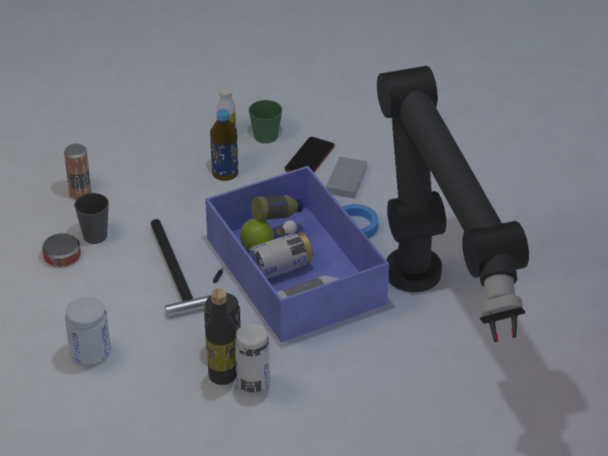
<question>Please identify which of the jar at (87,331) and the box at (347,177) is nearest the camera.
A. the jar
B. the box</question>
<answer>A</answer>
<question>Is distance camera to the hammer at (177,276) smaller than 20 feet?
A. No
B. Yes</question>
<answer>B</answer>
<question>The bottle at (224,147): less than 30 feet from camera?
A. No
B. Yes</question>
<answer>B</answer>
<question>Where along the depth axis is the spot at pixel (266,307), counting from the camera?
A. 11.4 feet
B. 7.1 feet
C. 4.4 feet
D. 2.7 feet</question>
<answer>A</answer>
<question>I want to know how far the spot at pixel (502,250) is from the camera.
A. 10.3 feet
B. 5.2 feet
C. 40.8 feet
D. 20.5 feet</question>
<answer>A</answer>
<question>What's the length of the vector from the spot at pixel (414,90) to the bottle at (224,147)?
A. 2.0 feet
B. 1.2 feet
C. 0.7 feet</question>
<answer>A</answer>
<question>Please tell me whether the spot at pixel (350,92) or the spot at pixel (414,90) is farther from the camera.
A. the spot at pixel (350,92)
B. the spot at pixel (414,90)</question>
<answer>A</answer>
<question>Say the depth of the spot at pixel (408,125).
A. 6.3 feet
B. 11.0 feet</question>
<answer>B</answer>
